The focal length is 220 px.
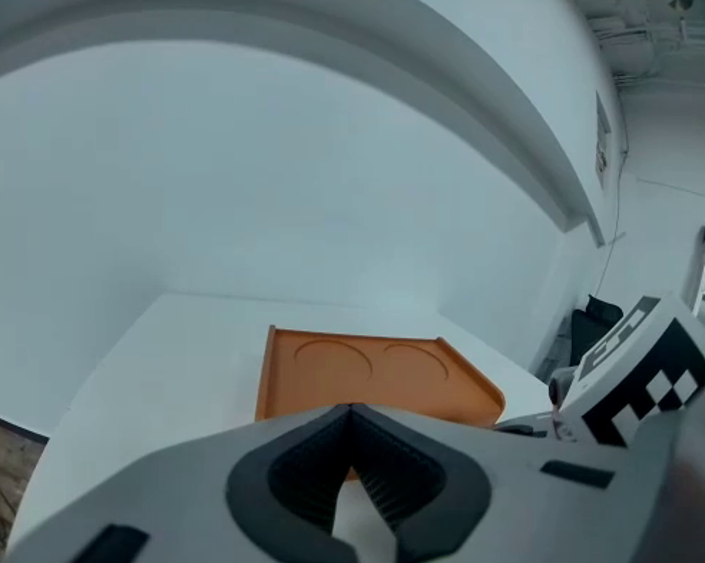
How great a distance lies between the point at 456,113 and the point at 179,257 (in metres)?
0.832

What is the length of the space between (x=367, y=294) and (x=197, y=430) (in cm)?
49.1

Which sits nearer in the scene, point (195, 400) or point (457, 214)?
point (195, 400)

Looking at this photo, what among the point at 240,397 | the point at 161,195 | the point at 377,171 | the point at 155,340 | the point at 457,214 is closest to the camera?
the point at 240,397

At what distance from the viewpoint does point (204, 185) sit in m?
0.373

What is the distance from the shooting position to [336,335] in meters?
0.267

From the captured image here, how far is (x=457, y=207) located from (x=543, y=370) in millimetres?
1649

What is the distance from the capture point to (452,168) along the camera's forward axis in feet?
1.919

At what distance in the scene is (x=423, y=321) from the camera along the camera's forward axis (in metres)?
0.619

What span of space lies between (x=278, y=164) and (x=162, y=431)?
485 mm

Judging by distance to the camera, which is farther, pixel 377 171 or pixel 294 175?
pixel 377 171

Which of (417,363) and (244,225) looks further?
(244,225)

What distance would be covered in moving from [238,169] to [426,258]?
0.542m

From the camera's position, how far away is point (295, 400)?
0.156m

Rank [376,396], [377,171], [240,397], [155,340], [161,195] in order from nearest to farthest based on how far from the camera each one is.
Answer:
[376,396] → [240,397] → [155,340] → [161,195] → [377,171]

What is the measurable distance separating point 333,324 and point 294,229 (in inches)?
8.97

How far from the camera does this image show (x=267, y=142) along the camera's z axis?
0.397m

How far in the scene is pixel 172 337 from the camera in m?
0.274

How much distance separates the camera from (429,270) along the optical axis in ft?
2.157

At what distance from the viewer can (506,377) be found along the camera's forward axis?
396 mm

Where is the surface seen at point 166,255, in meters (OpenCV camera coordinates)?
(-0.391, -0.062, 0.375)

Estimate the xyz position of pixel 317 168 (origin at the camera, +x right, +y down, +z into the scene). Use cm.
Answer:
(-7.6, -25.2, 45.2)

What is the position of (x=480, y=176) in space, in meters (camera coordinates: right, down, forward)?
(0.428, -0.358, 0.639)
